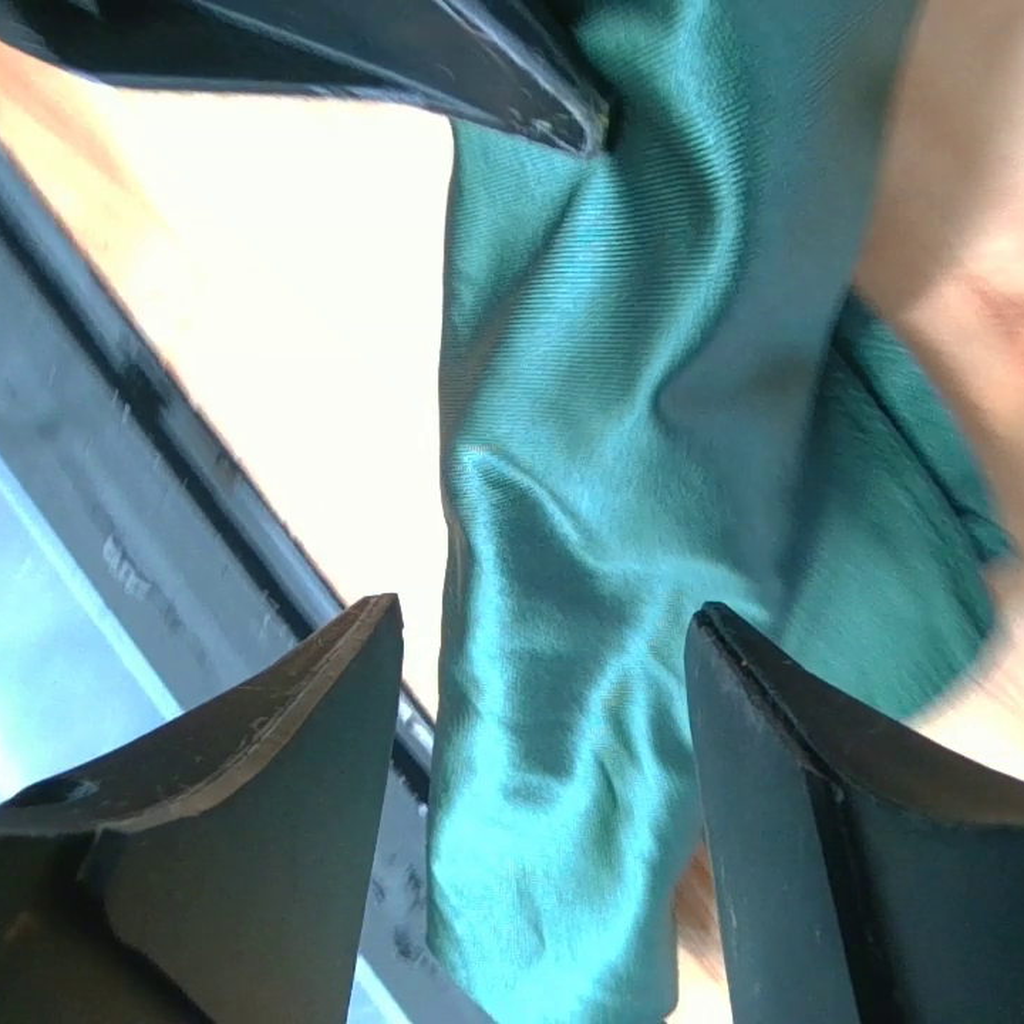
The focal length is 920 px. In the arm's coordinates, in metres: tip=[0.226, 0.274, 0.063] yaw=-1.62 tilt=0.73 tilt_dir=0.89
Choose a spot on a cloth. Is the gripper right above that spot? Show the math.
Cloth: at (703, 450)
Spot straight below the gripper: (607, 562)
Gap right in the picture ≈ 0.014 m
Gap up in the picture ≈ 0.024 m
Picture right, in the arm's axes = (cos(yaw), sin(yaw)) = (cos(-1.62), sin(-1.62)) = (-0.049, -0.999)
Picture up, in the arm's axes = (-sin(yaw), cos(yaw)) = (0.999, -0.049)
Move = gap right · picture right + gap up · picture up = 0.014 · (-0.049, -0.999) + 0.024 · (0.999, -0.049) = (0.023, -0.015) m
Target = tip + move = (0.226, 0.274) + (0.023, -0.015) = (0.249, 0.259) m
Distance to move = √(0.023² + (-0.015)²) = 0.027 m
Lined up (within 0.02 m)? 0.027 ≥ 0.02, so no
